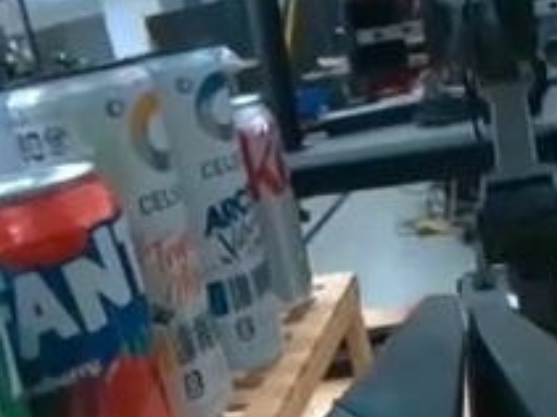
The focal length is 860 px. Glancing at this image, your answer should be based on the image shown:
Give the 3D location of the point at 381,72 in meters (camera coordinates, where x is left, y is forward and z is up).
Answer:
(-0.078, 0.628, 0.101)

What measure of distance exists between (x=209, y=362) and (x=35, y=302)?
0.11 meters

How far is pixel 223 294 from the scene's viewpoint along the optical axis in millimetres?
402

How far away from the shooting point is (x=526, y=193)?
726 millimetres

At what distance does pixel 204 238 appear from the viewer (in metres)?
0.40

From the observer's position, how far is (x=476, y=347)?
0.09 m

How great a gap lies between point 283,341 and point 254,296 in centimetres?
4.9

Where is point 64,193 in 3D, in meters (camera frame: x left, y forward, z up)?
(0.067, 0.283, 0.005)

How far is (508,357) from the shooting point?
0.278ft

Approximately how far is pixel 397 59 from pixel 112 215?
1.222 ft

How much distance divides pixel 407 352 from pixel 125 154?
0.27 metres

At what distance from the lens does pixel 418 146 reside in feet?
3.78

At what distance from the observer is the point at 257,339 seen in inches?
16.22

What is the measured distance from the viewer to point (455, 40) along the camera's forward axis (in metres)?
0.55

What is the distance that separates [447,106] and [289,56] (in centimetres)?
24.9

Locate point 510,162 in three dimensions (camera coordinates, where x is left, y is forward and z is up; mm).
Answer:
(-209, 748, 41)

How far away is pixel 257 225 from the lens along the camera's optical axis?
1.376ft
